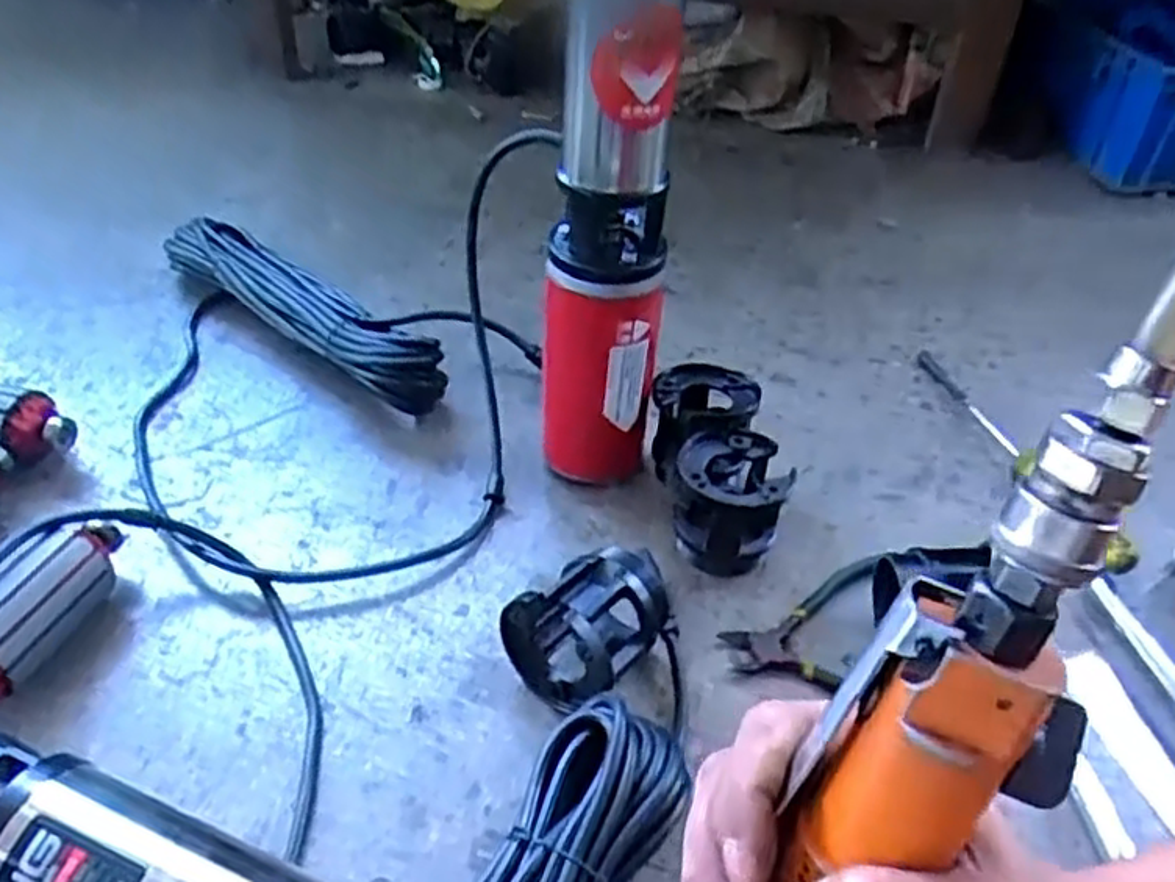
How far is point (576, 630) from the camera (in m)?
0.505
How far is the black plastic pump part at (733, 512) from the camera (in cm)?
61.1
